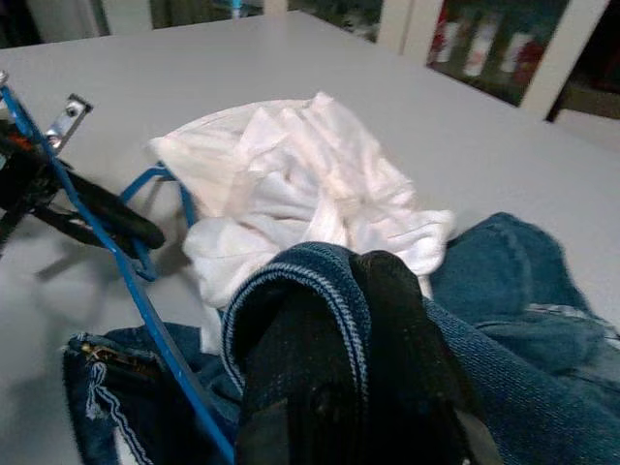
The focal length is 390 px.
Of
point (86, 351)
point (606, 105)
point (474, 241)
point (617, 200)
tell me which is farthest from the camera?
point (606, 105)

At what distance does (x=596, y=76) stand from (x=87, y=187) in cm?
103.3

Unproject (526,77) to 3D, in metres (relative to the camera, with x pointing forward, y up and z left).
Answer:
(0.876, 0.345, -0.486)

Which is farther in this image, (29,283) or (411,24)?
(411,24)

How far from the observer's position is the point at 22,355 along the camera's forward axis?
22.4 cm

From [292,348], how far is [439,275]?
0.625 ft

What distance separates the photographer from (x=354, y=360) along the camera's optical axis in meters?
0.06

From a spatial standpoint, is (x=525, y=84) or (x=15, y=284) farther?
(x=525, y=84)

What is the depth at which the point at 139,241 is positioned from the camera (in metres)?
0.26

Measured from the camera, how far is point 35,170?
0.660ft

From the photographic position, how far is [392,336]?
0.206ft

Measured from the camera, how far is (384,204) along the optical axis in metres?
0.30

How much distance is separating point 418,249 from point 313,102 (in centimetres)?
23.5

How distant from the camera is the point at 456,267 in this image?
0.24 metres

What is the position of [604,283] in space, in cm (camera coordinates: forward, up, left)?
(28.1, -3.9, -21.2)

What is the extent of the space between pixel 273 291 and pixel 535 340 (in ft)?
0.57

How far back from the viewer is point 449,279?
0.23m

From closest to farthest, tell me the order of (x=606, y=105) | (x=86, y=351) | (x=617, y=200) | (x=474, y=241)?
(x=86, y=351)
(x=474, y=241)
(x=617, y=200)
(x=606, y=105)

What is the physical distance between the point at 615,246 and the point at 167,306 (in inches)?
13.64

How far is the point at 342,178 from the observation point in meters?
0.33

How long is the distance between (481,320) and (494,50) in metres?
0.88

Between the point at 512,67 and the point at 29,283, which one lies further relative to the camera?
the point at 512,67

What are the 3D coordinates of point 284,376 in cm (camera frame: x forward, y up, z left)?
(5.8, -2.2, 0.4)
